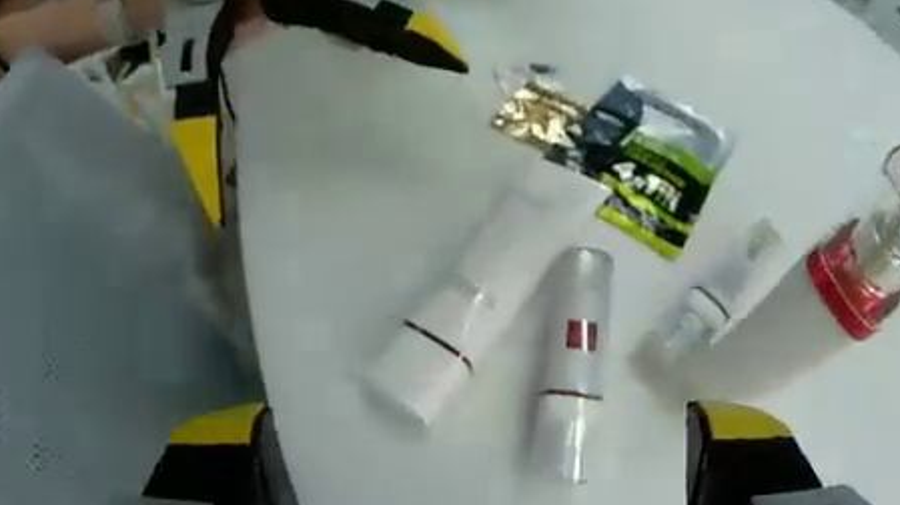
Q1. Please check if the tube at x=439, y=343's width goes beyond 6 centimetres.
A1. No.

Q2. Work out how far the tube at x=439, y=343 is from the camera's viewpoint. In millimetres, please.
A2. 194 millimetres.

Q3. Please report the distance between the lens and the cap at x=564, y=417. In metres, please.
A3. 0.174 metres.

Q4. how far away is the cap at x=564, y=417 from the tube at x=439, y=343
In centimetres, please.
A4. 6.7 centimetres.

